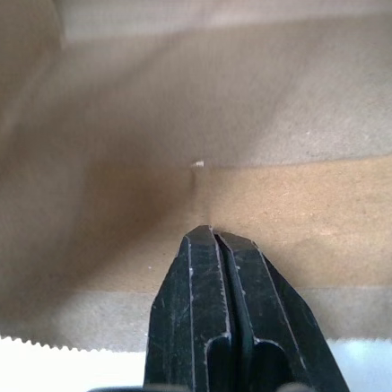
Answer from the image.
Camera distance of point (366,139)?
A. 8 centimetres B. 4 centimetres C. 12 centimetres D. 6 centimetres
C. 12 centimetres
is point (157,144) nearer to camera compared to point (131,301)
A. No B. Yes
A. No
Please compute the straight-line distance between point (219,305) and point (157,144).
A. 4 centimetres B. 14 centimetres C. 8 centimetres
C. 8 centimetres
Out of point (28,246) and point (219,305), which one is the farther away?
A. point (28,246) B. point (219,305)
A. point (28,246)
